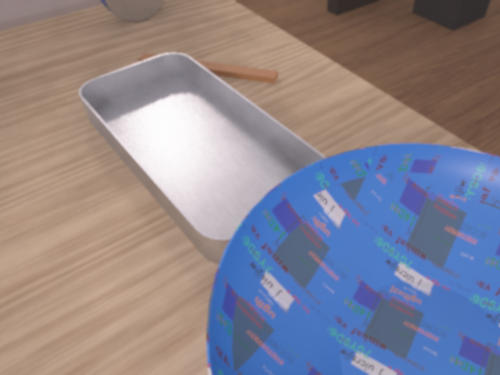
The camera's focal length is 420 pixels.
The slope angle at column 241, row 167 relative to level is 0 deg.
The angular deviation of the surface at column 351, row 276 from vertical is 59 deg.
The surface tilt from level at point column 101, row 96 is 89 deg.
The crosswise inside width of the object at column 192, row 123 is 11 centimetres.
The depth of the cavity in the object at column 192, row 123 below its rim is 3 centimetres.
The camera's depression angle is 46 deg.
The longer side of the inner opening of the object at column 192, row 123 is 25 centimetres.
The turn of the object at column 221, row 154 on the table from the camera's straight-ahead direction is 33 deg.
